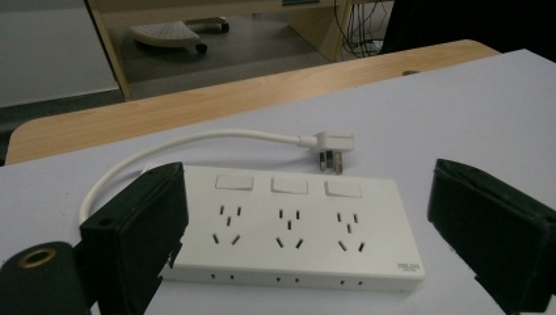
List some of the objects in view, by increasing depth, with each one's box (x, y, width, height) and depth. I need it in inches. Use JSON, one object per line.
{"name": "white power strip", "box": [163, 167, 262, 123], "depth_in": 8.0}
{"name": "wooden desk", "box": [7, 41, 491, 123], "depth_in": 12.6}
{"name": "black cable", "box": [348, 5, 11, 53], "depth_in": 70.5}

